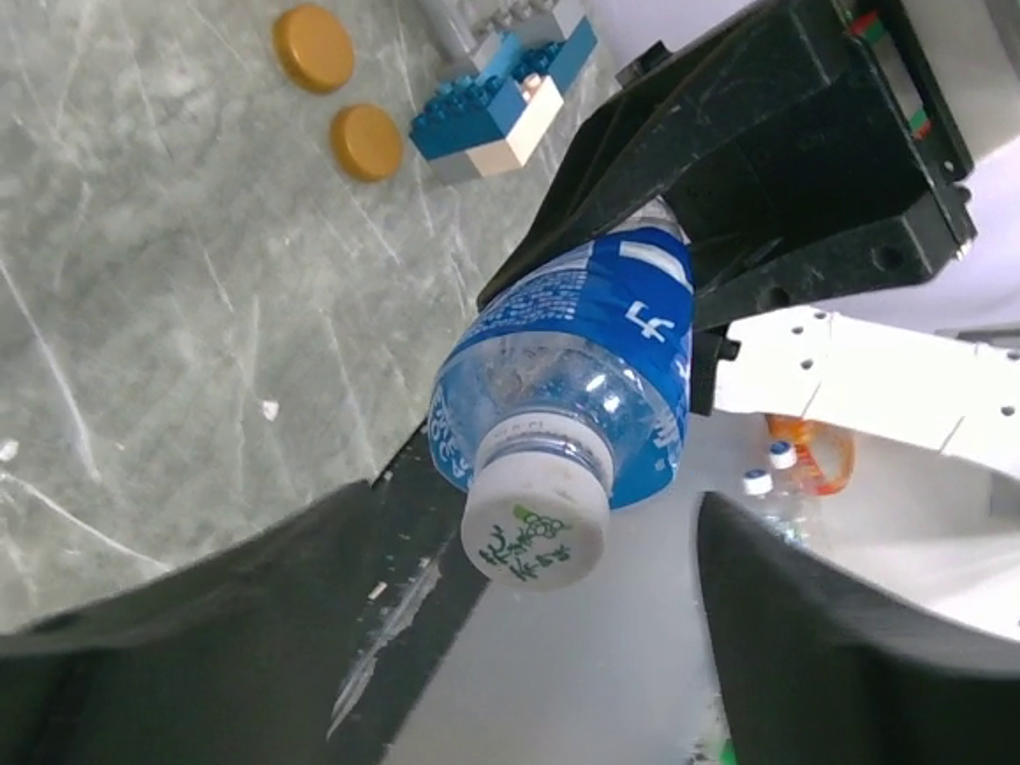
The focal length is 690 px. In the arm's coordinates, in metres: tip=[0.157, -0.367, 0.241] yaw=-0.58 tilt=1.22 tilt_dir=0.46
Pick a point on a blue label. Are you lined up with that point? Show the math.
Blue label: at (617, 291)
Spot straight below the gripper: (534, 500)
Gap right in the image ≈ 0.023 m
Gap up in the image ≈ 0.049 m
Image right, in the arm's axes = (cos(yaw), sin(yaw)) = (cos(-0.58), sin(-0.58)) = (0.836, -0.548)
Image up, in the arm's axes = (-sin(yaw), cos(yaw)) = (0.548, 0.836)
Move = gap right × image right + gap up × image up = 0.023 × (0.836, -0.548) + 0.049 × (0.548, 0.836) = (0.046, 0.028) m
Target = tip + move = (0.157, -0.367) + (0.046, 0.028) = (0.203, -0.339) m
Length of the move = √(0.046² + 0.028²) = 0.054 m
Lined up (within 0.02 m)? 0.054 ≥ 0.02, so no
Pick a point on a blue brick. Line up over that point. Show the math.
Blue brick: at (467, 113)
Spot straight below the gripper: (534, 500)
Gap right in the image ≈ 0.147 m, after correcting for the viewing angle (in raw pixels, the point is left of the landing spot)
Gap up in the image ≈ 0.199 m
Image right, in the arm's axes = (cos(yaw), sin(yaw)) = (cos(-0.58), sin(-0.58)) = (0.836, -0.548)
Image up, in the arm's axes = (-sin(yaw), cos(yaw)) = (0.548, 0.836)
Move = gap right × image right + gap up × image up = 0.147 × (0.836, -0.548) + 0.199 × (0.548, 0.836) = (0.232, 0.086) m
Target = tip + move = (0.157, -0.367) + (0.232, 0.086) = (0.389, -0.281) m
Length of the move = √(0.232² + 0.086²) = 0.247 m
Lined up before the move (within 0.02 m)? 0.247 ≥ 0.02, so no
